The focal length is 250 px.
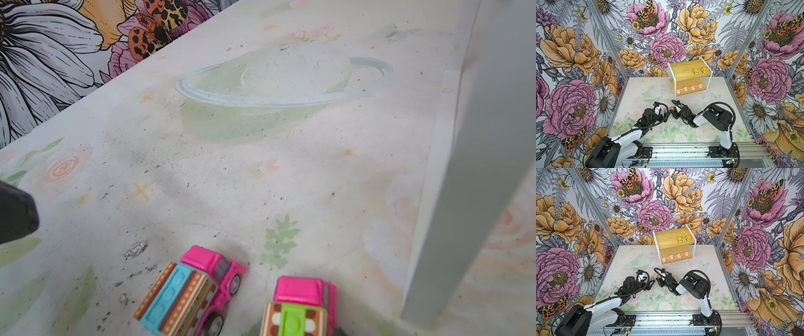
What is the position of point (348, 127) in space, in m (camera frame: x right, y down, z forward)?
(0.065, -0.030, 0.209)

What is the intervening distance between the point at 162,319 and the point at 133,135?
0.793ft

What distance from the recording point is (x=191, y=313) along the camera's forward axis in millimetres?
105

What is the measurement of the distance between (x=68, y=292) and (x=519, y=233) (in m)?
0.27

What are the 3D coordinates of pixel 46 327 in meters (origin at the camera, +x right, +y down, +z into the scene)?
(-0.143, 0.096, 0.153)

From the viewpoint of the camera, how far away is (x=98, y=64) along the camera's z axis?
489 millimetres

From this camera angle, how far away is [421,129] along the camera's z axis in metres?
0.19

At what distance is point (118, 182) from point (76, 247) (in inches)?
2.54

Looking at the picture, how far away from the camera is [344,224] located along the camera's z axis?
148 mm

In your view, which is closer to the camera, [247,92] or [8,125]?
[247,92]

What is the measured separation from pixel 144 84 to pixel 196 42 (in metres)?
0.13

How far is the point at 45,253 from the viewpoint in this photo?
200 millimetres

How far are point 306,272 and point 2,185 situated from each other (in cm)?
13.5

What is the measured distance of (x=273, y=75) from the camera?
0.30 metres

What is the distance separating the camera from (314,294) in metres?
0.10

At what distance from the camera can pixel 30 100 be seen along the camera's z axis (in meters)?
0.43

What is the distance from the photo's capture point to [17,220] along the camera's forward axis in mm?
95

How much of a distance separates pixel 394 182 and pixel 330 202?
0.139 ft

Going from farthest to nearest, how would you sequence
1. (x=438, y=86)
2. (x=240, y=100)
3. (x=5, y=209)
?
(x=240, y=100)
(x=438, y=86)
(x=5, y=209)

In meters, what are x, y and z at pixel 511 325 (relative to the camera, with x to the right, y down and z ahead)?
(0.101, 0.060, 0.097)

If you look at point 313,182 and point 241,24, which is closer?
point 313,182

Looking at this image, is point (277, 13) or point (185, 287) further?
point (277, 13)

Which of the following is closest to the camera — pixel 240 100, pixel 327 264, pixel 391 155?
pixel 327 264
